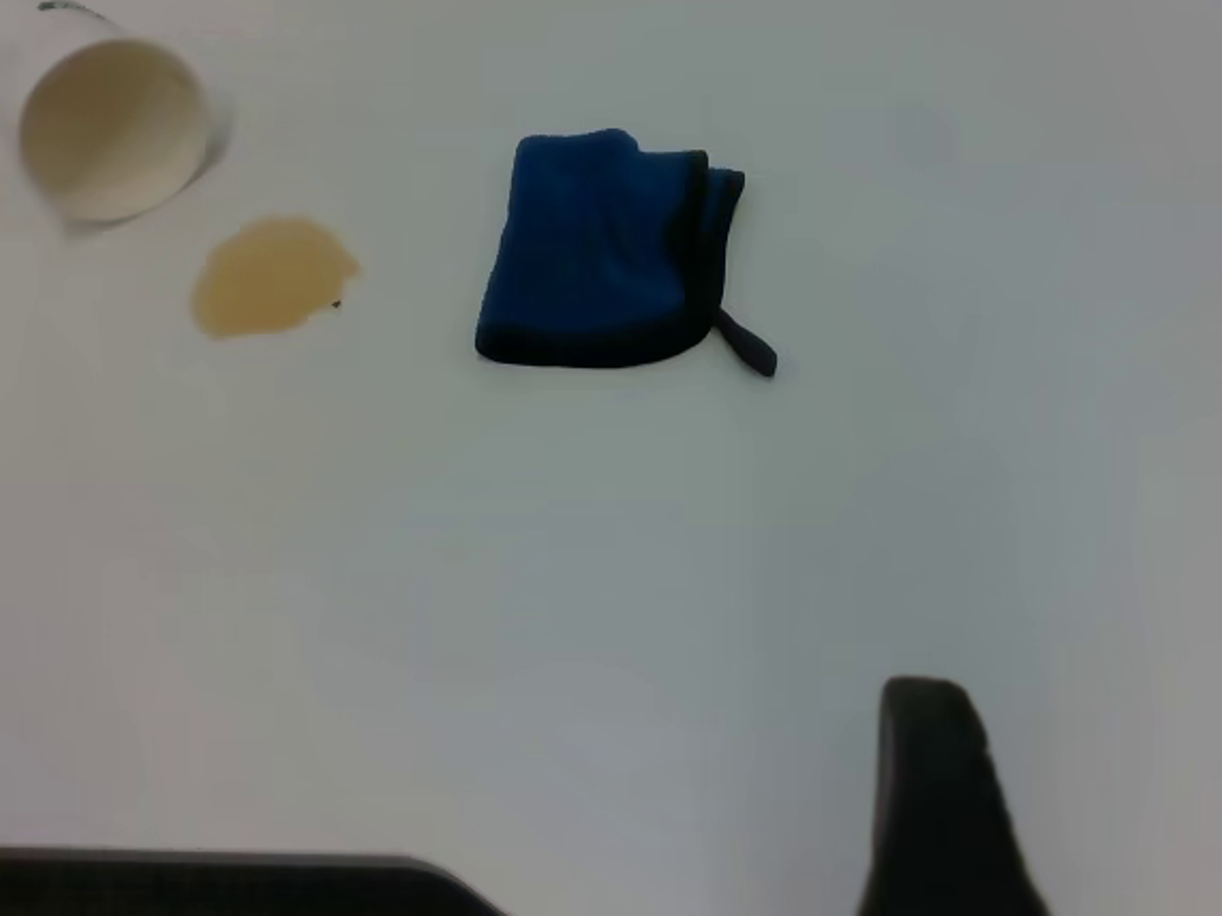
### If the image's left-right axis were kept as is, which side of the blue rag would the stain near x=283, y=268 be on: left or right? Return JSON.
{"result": "left"}

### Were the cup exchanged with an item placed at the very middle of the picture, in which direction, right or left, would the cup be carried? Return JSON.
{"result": "right"}

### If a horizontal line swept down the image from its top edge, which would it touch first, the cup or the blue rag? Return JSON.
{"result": "the cup"}

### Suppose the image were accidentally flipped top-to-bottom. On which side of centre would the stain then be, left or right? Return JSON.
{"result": "left"}

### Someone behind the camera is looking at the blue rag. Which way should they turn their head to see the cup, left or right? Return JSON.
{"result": "left"}

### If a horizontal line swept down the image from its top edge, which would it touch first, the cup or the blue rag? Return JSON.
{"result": "the cup"}

